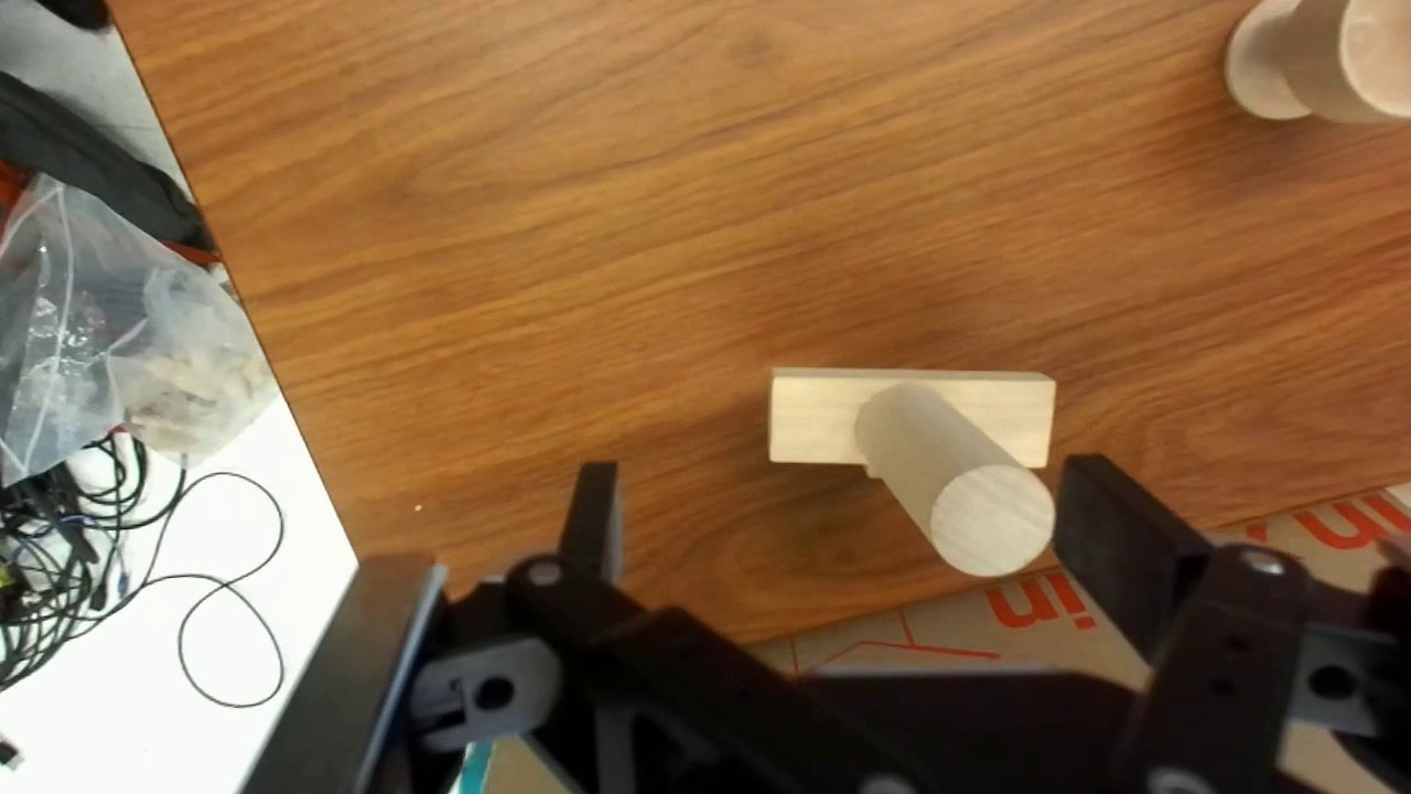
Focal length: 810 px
The oblong block at pixel (977, 500): how wide? (Unit: millimetres) Roughly is fine. Format: JSON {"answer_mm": 30}
Guess how far the oblong block at pixel (977, 500) is from the lens. (Unit: millimetres) Roughly is fine. Format: JSON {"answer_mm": 203}
